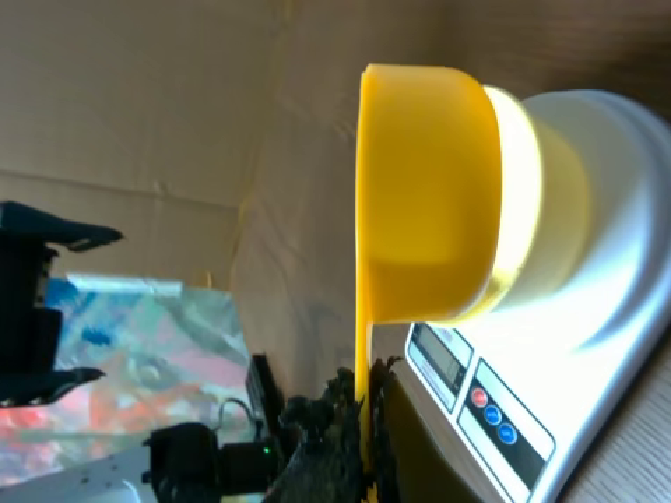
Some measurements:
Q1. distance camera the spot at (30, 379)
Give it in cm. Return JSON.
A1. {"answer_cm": 30.9}

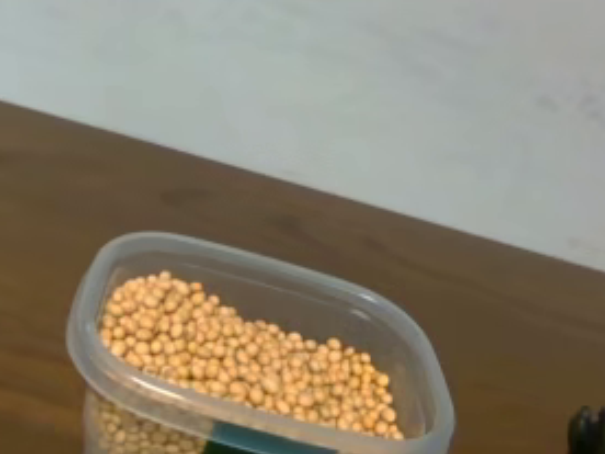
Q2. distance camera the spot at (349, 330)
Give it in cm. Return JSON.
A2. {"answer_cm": 35.6}

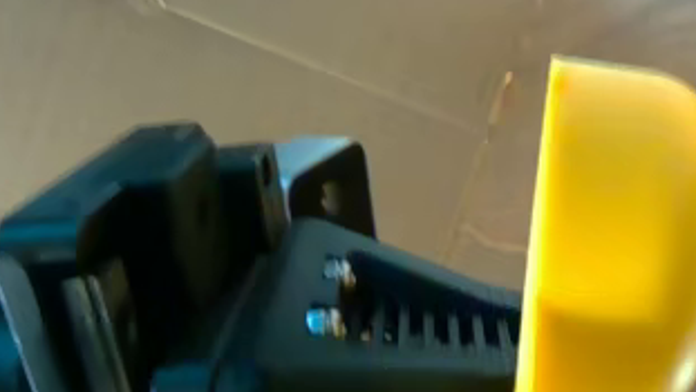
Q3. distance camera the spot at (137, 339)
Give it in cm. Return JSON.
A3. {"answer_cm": 11.7}

